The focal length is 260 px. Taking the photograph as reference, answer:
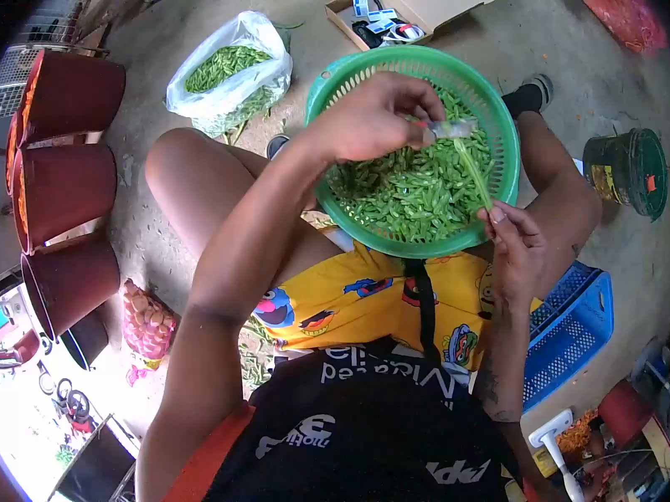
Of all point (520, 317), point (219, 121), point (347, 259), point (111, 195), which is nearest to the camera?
point (520, 317)

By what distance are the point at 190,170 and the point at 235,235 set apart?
0.140 metres

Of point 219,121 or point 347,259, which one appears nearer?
point 347,259

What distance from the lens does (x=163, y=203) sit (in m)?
0.287

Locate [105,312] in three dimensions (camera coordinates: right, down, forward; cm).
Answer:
(-150.2, 38.7, 114.1)

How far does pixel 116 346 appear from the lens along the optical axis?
1236 mm

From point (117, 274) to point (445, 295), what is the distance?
58.82 inches

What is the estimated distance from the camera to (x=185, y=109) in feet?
1.836

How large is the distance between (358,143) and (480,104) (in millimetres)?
279

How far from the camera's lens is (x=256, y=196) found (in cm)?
23.4

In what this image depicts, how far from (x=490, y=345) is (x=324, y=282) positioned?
10.15 inches

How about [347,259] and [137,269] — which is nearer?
[347,259]

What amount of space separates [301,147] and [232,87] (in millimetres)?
518

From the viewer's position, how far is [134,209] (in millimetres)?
870

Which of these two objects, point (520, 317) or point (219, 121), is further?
point (219, 121)

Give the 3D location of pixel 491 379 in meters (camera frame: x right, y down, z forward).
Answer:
(0.225, 0.186, 0.287)

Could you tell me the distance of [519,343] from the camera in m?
0.257

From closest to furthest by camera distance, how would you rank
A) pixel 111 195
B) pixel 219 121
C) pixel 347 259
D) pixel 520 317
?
1. pixel 520 317
2. pixel 347 259
3. pixel 219 121
4. pixel 111 195

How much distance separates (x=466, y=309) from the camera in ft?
1.171

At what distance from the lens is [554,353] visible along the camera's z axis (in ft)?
2.104

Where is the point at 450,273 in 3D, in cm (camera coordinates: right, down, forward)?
(19.0, 3.7, 39.5)

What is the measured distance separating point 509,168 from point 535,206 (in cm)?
11.3

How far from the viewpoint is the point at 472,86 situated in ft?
0.970
